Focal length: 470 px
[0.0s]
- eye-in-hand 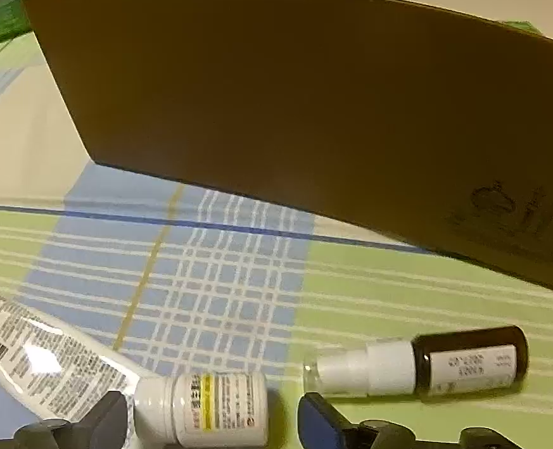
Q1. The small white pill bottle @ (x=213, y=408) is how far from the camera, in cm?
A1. 15.1 centimeters

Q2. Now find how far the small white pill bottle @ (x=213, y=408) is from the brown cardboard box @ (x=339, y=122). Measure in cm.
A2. 12.1 centimeters

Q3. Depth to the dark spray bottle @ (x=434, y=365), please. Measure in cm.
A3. 16.3 centimeters

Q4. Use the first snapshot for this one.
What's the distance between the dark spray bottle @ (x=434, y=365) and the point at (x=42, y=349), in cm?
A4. 16.4 centimeters

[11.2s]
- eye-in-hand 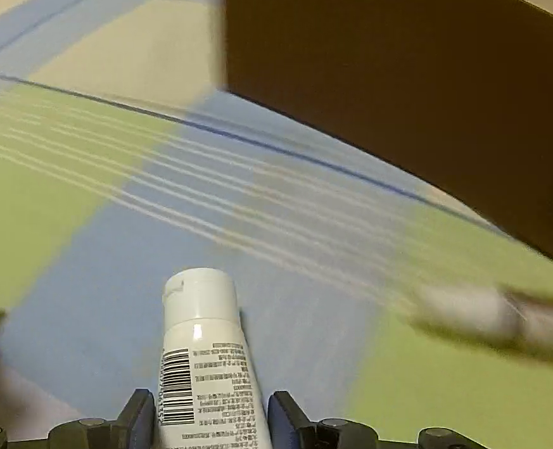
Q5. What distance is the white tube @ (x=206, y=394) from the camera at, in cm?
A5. 13.0 centimeters

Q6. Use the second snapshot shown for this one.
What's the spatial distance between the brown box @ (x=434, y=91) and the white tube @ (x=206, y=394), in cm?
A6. 17.7 centimeters

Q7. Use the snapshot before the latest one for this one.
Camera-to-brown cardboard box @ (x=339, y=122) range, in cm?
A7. 19.2 centimeters

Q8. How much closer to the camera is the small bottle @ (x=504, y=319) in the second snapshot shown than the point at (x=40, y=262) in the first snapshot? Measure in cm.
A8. 5.8 centimeters

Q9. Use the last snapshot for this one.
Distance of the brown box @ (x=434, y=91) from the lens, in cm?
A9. 22.0 centimeters

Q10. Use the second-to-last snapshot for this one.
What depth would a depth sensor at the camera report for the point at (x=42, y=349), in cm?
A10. 18.6 centimeters

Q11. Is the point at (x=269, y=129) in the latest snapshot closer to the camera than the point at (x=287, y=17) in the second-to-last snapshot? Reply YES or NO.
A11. NO

